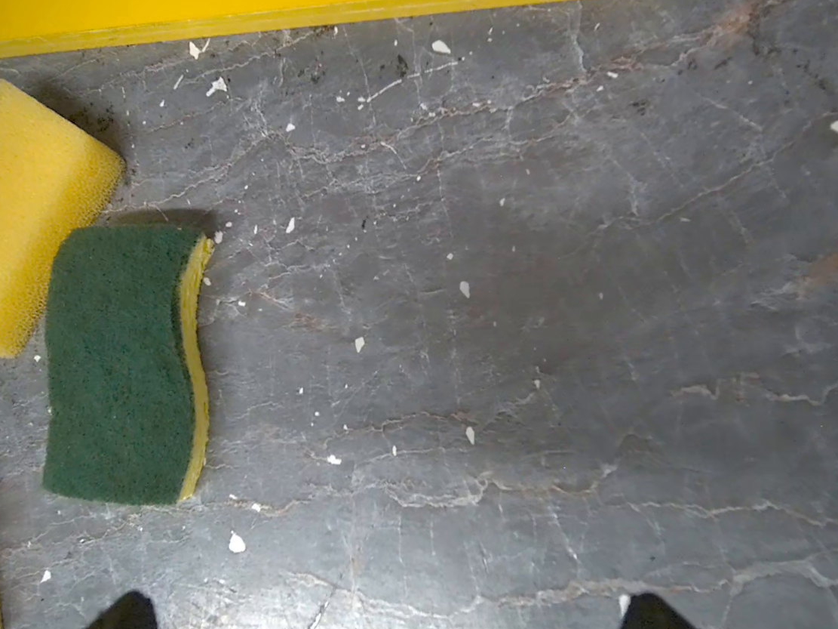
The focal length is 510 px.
Q1. Which way should a virtual pan shift the view, right or left, so that the green sponge at pixel (128, 379) drifts toward the edge?
A1. right

Q2. Cropping in from just one edge, from which edge, top or bottom, would the yellow sponge at pixel (27, 178) survive longer than the green sponge at pixel (128, 379)?
A2. bottom

